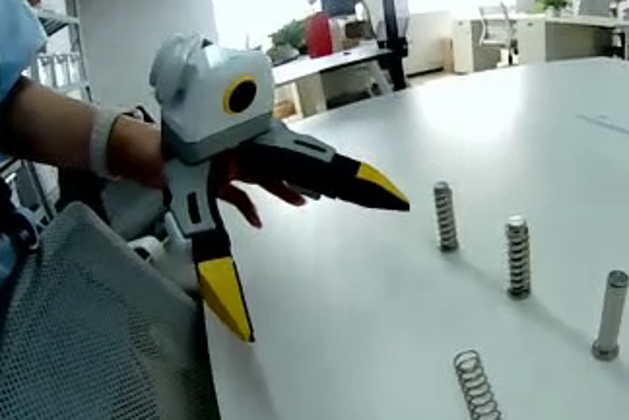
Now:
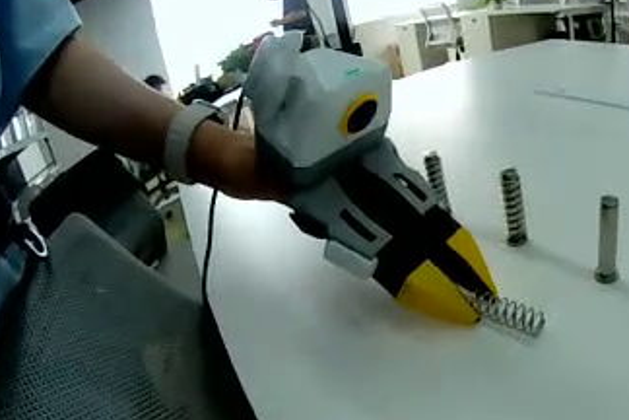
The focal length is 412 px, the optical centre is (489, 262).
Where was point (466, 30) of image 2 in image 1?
[522, 33]
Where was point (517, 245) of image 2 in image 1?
[518, 299]
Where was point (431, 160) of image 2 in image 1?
[442, 191]
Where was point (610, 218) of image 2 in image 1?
[616, 298]
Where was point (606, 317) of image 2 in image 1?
[596, 400]
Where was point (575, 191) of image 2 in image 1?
[595, 241]
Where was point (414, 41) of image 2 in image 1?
[468, 38]
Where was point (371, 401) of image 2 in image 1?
out of view
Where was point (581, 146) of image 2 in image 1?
[611, 187]
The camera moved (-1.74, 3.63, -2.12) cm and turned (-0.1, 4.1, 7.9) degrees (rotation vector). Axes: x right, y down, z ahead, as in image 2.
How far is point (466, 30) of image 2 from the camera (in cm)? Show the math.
In image 1: (522, 33)
Lens distortion: too large to triangulate
Estimated depth ≈ 340.2 cm
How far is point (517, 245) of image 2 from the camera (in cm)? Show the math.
In image 1: (518, 299)
Lens distortion: small
With the camera's turn undone = (518, 299) rotated by (0.1, -4.1, -7.9) degrees = (493, 296)
Shift in y = 296 - 245 = 51 px
Pixels from centre = 296 - 262 = 34 px
Depth = (focal length × move down - pixels from centre × move ahead) / shift = (412 × 3.63 - 34 × (-2.12)) / 51 = (1495.56 - (-72.08)) / 51 = 1567.64 / 51 = 30.7 cm
